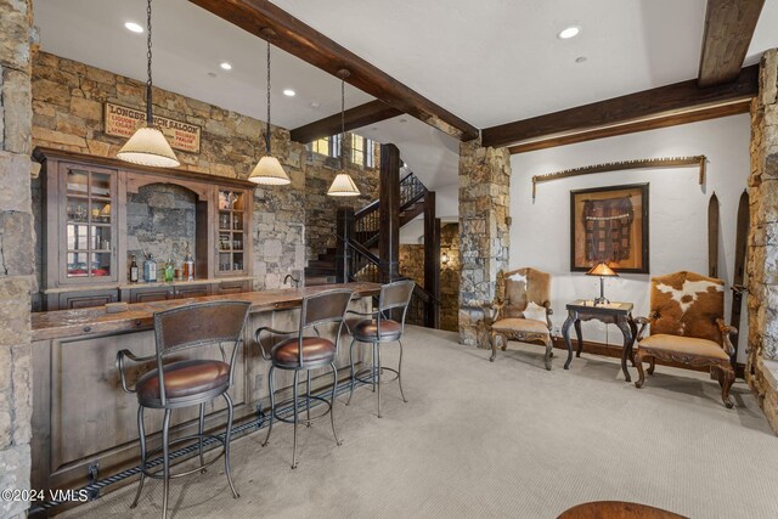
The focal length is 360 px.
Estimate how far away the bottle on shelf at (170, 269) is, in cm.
405.5
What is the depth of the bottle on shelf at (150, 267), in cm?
393.0
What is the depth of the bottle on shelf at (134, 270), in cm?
385.3
